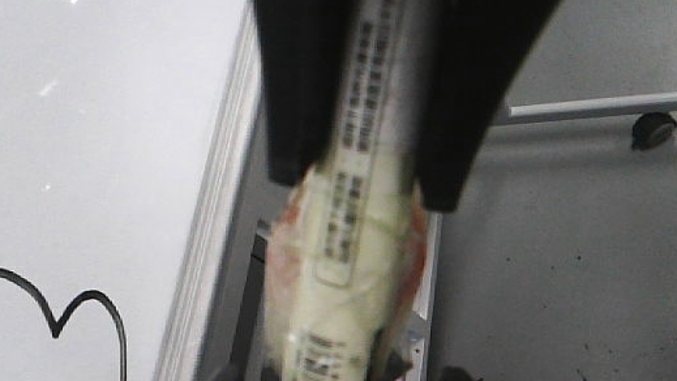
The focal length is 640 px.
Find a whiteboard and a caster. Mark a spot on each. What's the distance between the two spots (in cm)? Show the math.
Whiteboard: at (76, 59), depth ~ 29.9 cm
Caster: at (654, 128), depth ~ 107.0 cm
Gap in the image plane ~ 64.6 cm
Depth gap = 107.0 - 29.9 = 77.1 cm
Total distance = sqrt(gap in the image plane**2 + depth gap**2) = sqrt(64.6**2 + 77.1**2) = 100.6 cm
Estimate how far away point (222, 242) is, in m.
0.314
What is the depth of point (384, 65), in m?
0.084
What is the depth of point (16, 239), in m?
0.271
